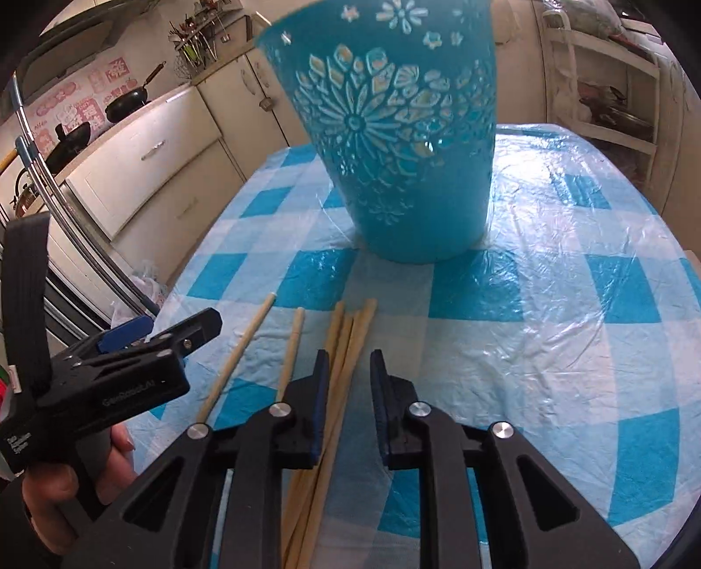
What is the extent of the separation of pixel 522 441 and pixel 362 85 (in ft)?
0.44

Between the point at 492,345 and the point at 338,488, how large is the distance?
0.10 meters

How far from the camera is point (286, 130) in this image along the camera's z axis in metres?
1.02

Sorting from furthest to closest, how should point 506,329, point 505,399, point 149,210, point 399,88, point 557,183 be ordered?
point 149,210
point 557,183
point 506,329
point 505,399
point 399,88

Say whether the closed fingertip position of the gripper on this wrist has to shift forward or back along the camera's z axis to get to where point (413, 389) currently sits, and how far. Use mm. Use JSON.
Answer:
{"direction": "back", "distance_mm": 38}

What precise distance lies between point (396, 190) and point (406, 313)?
67mm

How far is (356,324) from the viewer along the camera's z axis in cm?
15.2

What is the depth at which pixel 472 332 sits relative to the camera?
13.0cm

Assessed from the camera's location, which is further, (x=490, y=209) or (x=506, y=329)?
(x=490, y=209)

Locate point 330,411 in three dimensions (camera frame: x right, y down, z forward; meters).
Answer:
(-0.010, 0.058, 0.123)

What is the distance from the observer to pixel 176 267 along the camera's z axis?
1.03m

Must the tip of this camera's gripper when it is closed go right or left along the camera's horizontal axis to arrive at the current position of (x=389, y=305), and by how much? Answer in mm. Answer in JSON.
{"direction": "right", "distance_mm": 22}

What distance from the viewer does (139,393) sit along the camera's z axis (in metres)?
0.08

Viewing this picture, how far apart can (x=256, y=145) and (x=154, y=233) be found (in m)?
0.64

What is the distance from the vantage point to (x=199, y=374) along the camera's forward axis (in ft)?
0.54

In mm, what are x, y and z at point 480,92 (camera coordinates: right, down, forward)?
(58, -90, 85)

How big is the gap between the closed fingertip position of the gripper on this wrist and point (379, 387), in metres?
0.04

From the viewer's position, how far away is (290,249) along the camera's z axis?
0.22 meters

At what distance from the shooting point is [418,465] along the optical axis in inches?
2.61

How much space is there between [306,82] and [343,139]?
0.03m

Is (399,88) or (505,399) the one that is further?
(505,399)

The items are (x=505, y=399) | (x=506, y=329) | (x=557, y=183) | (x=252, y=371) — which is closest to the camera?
(x=505, y=399)

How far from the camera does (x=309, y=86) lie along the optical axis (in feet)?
0.30

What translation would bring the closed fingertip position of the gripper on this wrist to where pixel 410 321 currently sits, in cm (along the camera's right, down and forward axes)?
(3.2, -2.1, 1.7)

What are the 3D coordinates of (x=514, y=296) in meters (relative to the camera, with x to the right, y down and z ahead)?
(0.093, 0.002, 0.133)

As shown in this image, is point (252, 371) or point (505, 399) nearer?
point (505, 399)

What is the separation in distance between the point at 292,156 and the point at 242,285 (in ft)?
0.80
